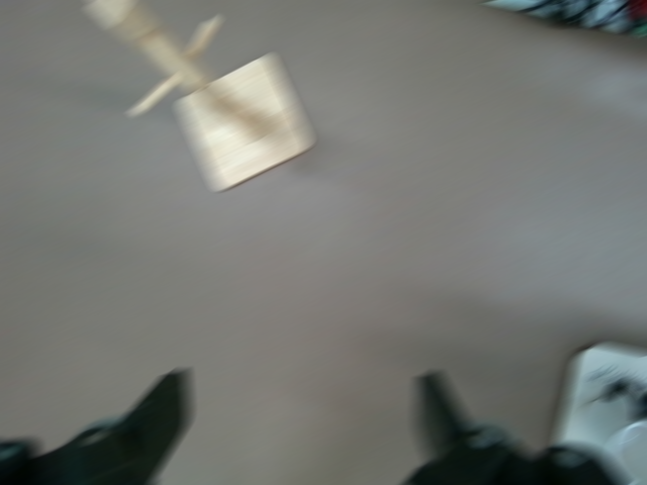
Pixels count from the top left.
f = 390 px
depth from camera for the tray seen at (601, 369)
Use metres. 0.593 m
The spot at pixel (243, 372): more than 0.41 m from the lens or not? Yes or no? yes
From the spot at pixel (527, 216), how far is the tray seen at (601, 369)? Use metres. 0.260 m
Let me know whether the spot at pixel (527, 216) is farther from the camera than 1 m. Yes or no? no
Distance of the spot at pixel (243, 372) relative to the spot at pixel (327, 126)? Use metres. 0.422 m
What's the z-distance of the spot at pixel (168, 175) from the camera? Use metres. 0.639 m
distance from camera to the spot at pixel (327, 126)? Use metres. 0.614 m
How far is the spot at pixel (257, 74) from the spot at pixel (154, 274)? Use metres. 0.367 m
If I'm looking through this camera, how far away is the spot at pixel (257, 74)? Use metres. 0.612 m
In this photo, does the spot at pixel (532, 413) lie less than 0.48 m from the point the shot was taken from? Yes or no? no
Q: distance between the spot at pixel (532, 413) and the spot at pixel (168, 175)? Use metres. 0.696 m
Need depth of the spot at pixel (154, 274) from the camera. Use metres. 0.649 m
